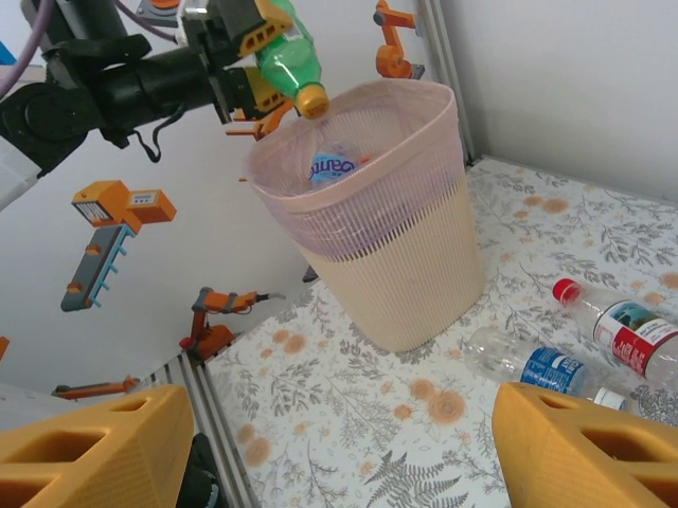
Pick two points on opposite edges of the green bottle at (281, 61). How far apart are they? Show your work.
True size ≈ 5.5 cm
Opposite edges: (260, 68), (315, 52)
Apparent size = √((315 - 260)² + (68 - 52)²) = 57 px
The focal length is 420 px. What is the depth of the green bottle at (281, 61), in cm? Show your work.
Depth = focal length · true size / apparent size = 420 · 5.5 / 57 = 40.5 cm
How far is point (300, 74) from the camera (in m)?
0.392
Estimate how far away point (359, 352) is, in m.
0.636
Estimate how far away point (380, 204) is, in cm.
44.3
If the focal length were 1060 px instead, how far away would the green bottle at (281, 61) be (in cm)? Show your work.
Depth = focal length · true size / apparent size = 1060 · 5.5 / 57 = 102.3 cm
